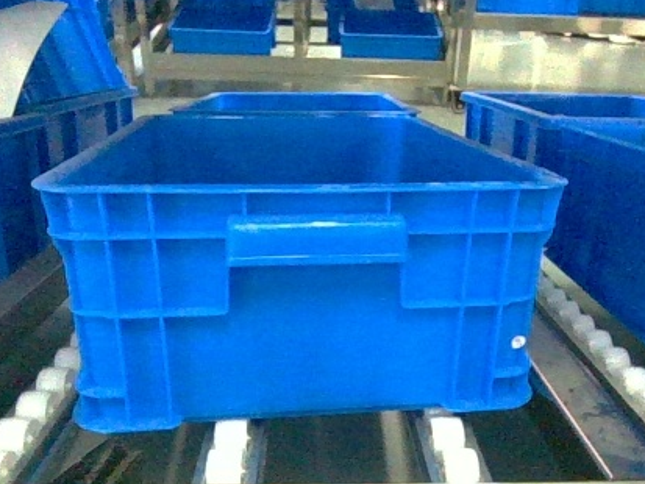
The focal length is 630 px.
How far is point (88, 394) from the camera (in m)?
0.394
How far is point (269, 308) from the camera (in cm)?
38.9
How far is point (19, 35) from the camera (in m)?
0.684
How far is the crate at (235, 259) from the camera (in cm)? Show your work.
Actual size: about 28.9 cm
Edges: (68, 269), (543, 242)
Apparent size = sqrt((543 - 68)^2 + (269 - 242)^2) = 476 px
Distance from the camera = focal length * actual size / apparent size = 630 * 28.9 / 476 = 38.2 cm
